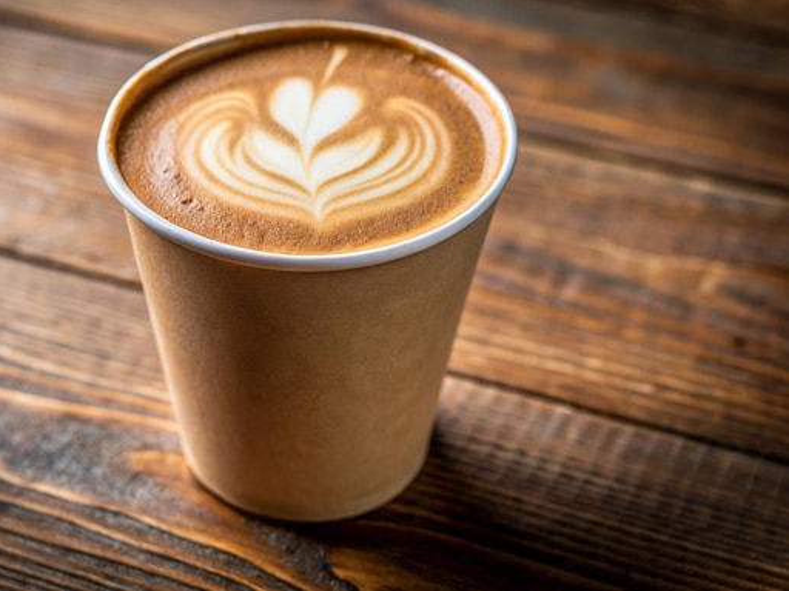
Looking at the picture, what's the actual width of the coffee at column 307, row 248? Close to 7.2 centimeters.
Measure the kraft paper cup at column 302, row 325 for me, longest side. My estimate is 10.4 centimeters.
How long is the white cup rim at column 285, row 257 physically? 8.3 centimeters, roughly.
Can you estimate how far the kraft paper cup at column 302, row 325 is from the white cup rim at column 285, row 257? Roughly 2.1 centimeters in a straight line.
